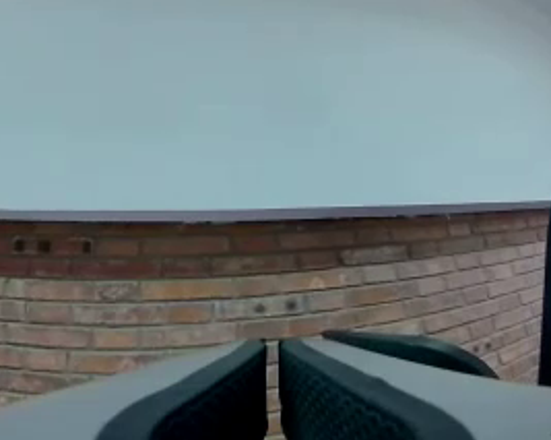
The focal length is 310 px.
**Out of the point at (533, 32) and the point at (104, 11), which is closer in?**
point at (104, 11)

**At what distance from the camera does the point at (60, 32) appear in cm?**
77.7

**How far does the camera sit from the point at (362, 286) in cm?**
87.9

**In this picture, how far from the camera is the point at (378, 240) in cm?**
93.6

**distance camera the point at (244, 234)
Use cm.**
85.3

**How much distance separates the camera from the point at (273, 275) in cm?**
83.6

